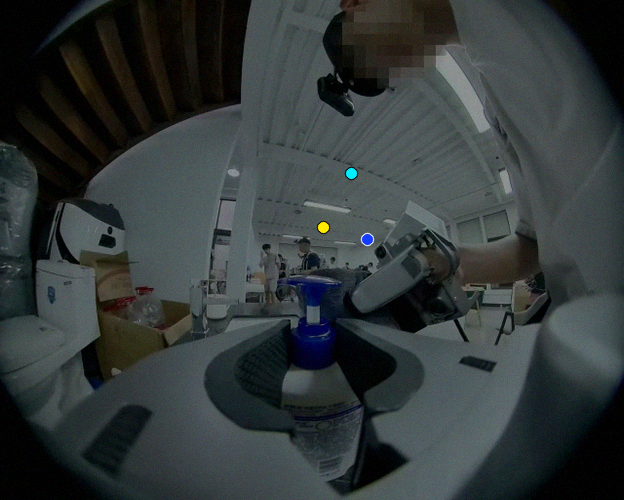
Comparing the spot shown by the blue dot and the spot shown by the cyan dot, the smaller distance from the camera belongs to the spot shown by the cyan dot.
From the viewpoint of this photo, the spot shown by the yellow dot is 4.8 metres away.
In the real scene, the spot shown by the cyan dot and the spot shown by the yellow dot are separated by 2.5 metres, point to point.
